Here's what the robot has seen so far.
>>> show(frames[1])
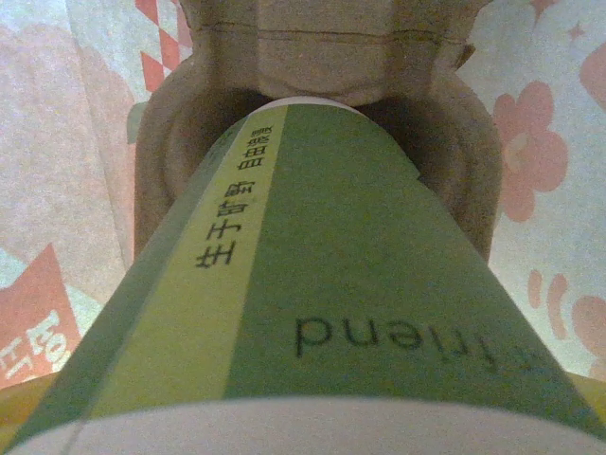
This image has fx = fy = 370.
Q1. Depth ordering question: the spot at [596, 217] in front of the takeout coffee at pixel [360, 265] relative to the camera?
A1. No.

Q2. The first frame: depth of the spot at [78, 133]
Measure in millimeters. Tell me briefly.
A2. It's about 144 mm away.

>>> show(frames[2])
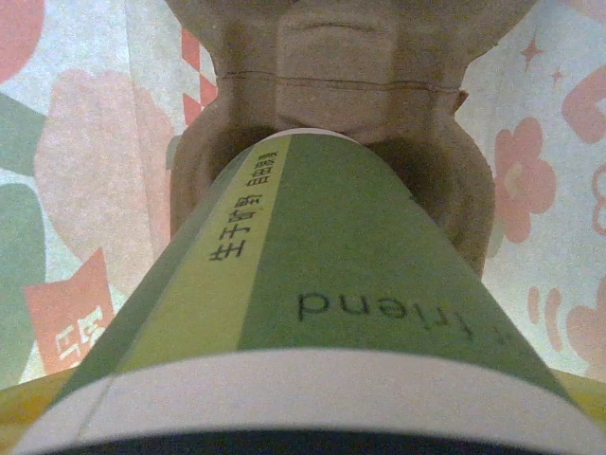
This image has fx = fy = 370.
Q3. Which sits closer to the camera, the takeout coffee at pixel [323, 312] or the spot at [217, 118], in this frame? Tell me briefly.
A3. The nearer one is the takeout coffee at pixel [323, 312].

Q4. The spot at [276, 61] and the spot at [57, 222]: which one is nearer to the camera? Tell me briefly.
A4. It's the spot at [276, 61].

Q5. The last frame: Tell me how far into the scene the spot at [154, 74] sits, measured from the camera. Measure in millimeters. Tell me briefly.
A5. It's 164 mm away.

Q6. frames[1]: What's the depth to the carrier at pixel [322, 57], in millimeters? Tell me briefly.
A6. It's roughly 133 mm from the lens.

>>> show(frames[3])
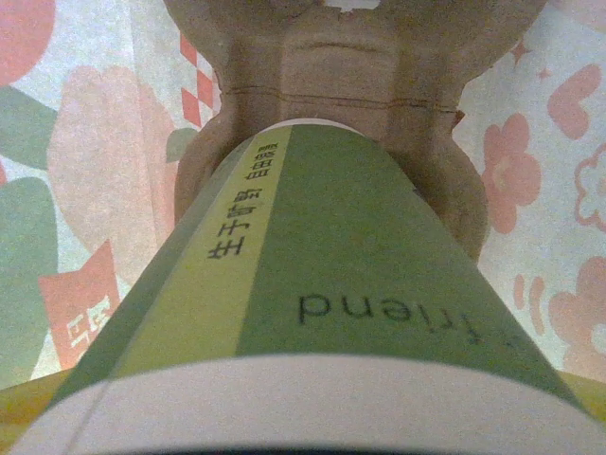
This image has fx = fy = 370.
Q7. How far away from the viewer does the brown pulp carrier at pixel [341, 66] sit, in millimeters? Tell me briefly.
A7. Its depth is about 137 mm.

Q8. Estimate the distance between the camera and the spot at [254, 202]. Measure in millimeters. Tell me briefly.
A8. 78 mm from the camera.

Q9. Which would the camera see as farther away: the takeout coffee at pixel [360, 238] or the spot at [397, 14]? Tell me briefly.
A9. My answer is the spot at [397, 14].

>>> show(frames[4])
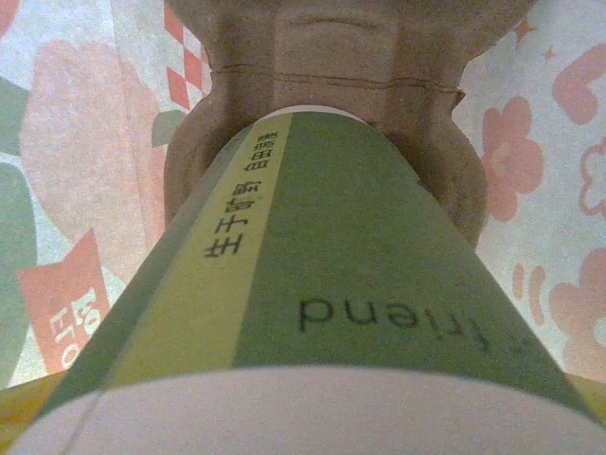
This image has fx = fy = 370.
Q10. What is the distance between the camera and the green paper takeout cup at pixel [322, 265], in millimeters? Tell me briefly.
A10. About 62 mm from the camera.

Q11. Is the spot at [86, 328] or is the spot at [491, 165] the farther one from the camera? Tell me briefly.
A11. My answer is the spot at [86, 328].

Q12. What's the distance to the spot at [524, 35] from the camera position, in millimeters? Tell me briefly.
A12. I'd say 145 mm.

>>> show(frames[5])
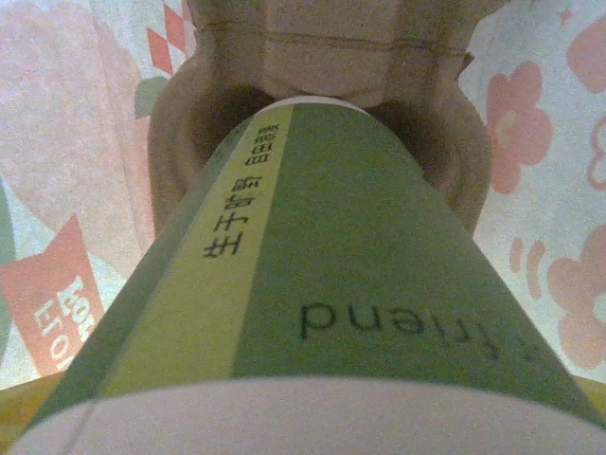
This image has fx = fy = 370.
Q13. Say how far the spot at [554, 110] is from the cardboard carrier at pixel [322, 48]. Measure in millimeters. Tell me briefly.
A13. Close to 98 mm.

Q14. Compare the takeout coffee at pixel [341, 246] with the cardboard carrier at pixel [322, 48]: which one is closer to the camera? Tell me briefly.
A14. The takeout coffee is closer.

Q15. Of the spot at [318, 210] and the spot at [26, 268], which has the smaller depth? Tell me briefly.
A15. The spot at [318, 210] is nearer.

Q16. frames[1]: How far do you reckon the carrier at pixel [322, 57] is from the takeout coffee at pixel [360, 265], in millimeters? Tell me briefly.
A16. Just about 95 mm.

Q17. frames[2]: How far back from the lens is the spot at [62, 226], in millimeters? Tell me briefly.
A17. That's 193 mm.

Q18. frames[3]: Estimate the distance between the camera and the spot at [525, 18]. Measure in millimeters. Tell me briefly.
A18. Around 132 mm.

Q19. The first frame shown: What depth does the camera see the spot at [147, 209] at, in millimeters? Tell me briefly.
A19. It's 151 mm away.

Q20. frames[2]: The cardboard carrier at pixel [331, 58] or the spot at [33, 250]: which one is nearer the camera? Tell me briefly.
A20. Looks like the cardboard carrier at pixel [331, 58].

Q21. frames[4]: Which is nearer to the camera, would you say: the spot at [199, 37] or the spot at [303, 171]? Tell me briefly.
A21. Should be the spot at [303, 171].

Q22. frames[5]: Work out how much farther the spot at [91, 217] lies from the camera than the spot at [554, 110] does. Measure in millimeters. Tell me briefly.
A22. By about 29 mm.

